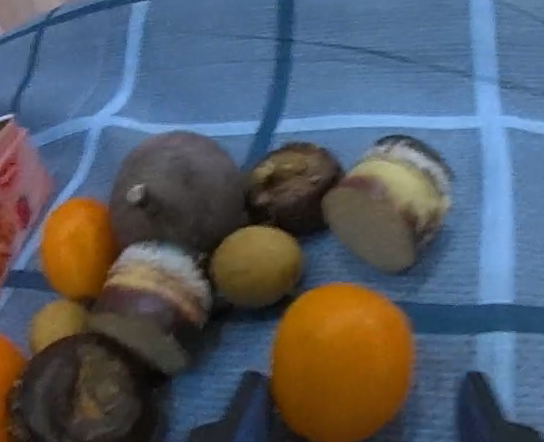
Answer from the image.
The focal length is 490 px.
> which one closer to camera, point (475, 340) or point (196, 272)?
point (475, 340)
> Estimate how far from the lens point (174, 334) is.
13.7 centimetres
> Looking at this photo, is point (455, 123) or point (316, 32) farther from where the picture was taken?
point (316, 32)
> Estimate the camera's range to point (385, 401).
10.4 centimetres
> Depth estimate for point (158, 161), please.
15.9 centimetres
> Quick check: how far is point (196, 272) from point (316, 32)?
16.1 centimetres
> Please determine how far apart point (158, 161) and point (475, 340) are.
11.4 centimetres
